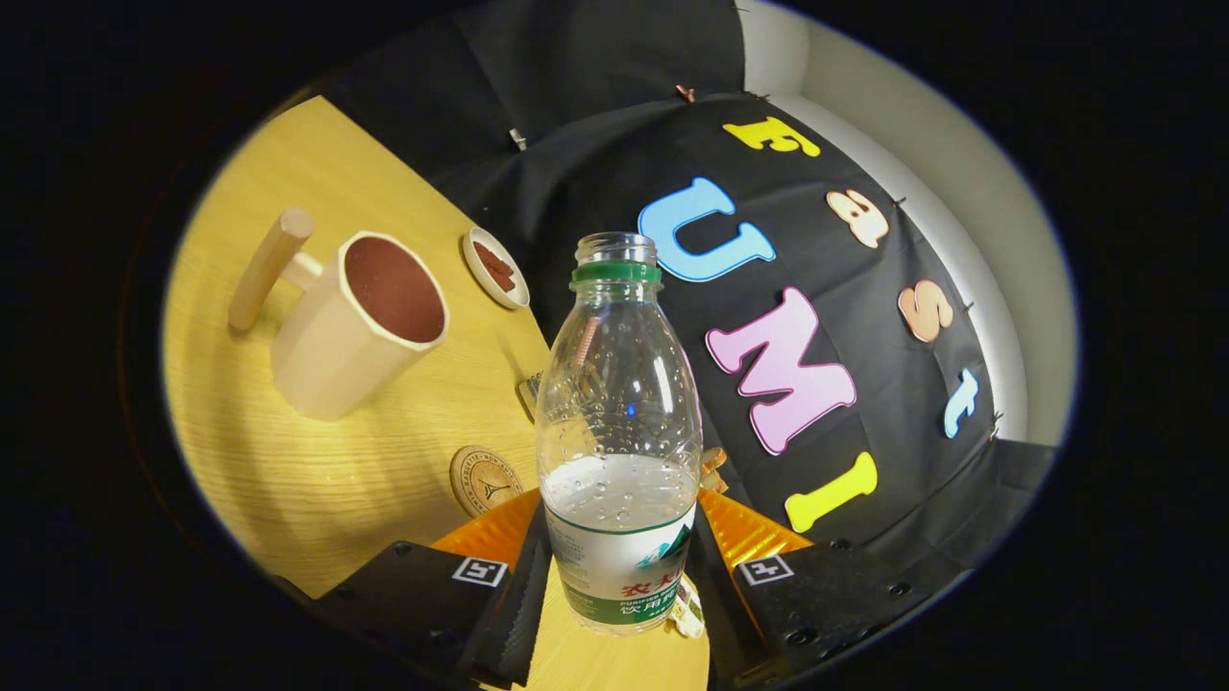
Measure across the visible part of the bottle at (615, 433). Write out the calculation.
Physical span: about 5.3 cm
Edges: (538, 438), (701, 429)
Span in the image = sqrt((701 - 538)^2 + (438 - 429)^2) = 163 px
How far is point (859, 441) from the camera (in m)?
0.596
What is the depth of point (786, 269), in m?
0.688
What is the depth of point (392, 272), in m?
0.138
